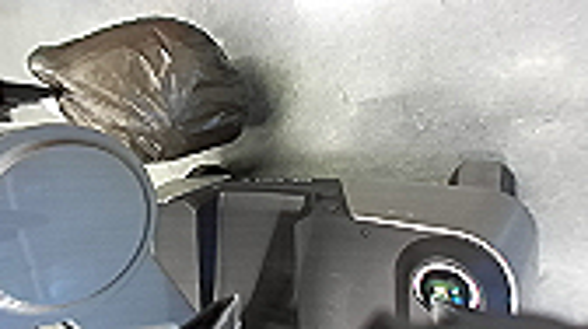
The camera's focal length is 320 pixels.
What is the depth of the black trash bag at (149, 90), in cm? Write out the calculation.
Actual span ≈ 29.4 cm
Opposite edges: (64, 114), (233, 67)
Span in pixels = √((233 − 64)² + (114 − 67)²) = 175 px
Distance from the camera = focal length × actual span ÷ span in pixels = 320 × 29.4 ÷ 175 = 53.8 cm
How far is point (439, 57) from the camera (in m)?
0.507
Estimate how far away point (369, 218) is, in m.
0.341
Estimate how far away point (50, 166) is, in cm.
20.4
